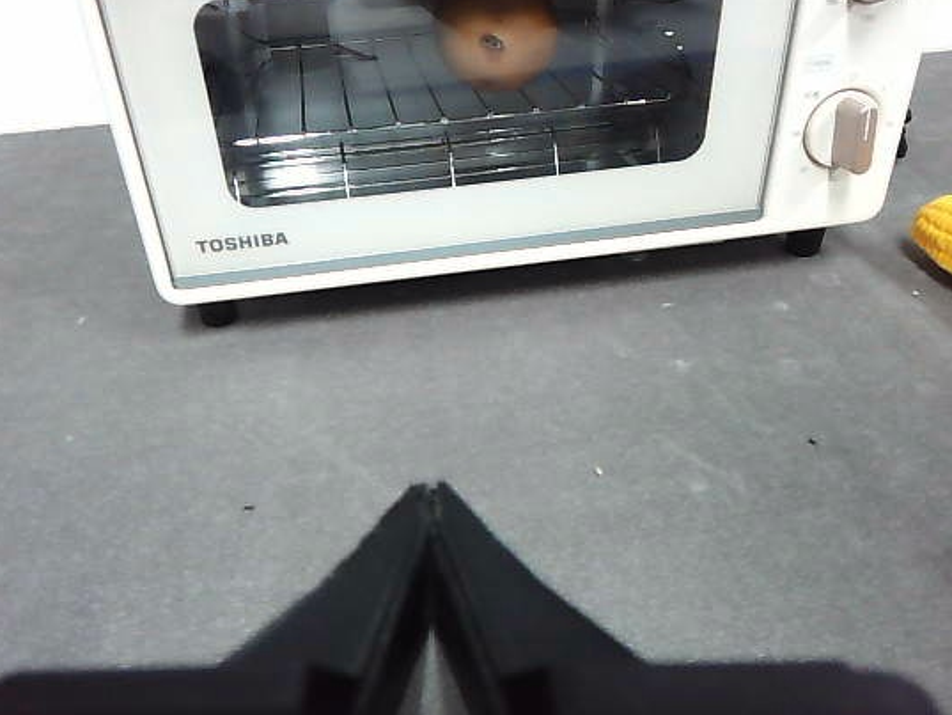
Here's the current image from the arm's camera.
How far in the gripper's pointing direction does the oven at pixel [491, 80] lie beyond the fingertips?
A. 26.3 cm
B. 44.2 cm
A
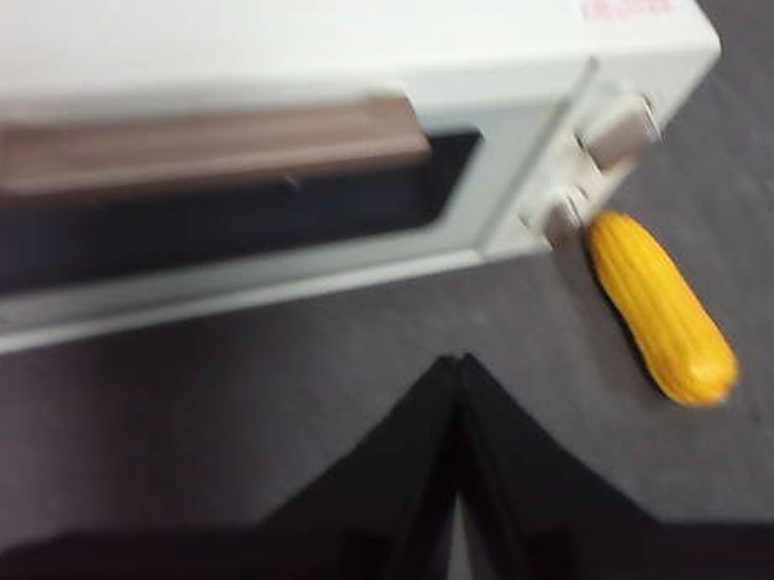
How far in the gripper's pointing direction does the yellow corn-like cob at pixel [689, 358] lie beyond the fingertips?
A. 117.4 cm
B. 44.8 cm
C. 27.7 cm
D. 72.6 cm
C
